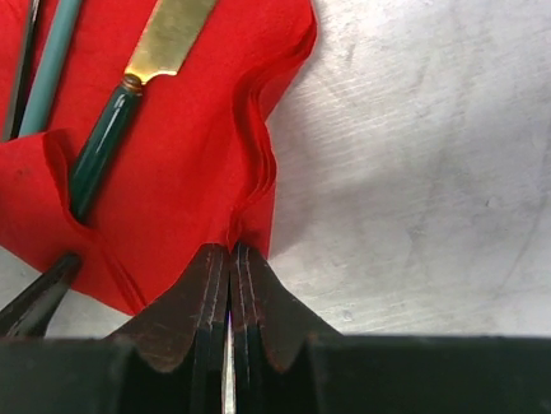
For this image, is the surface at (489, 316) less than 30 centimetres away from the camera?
Yep
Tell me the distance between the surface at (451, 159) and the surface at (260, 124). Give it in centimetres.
6.1
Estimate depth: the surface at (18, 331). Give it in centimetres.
17.0
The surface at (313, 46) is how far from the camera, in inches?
6.1
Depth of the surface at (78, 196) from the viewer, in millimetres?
186
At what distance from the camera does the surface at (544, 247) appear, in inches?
6.6
